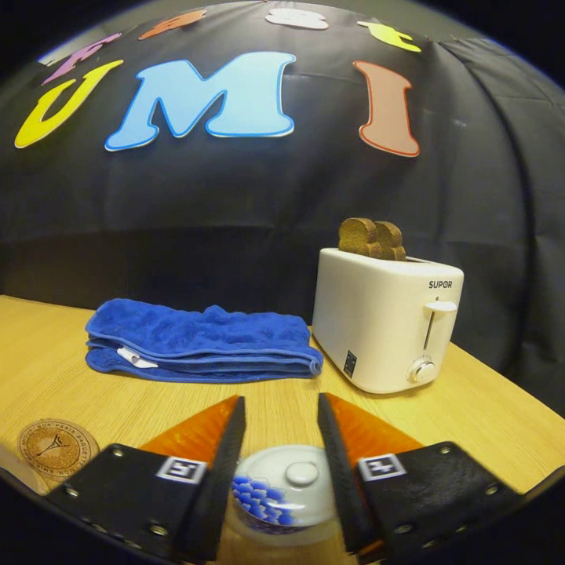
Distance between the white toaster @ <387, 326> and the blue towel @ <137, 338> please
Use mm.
approx 292 mm
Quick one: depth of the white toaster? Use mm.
Looks like 221 mm.
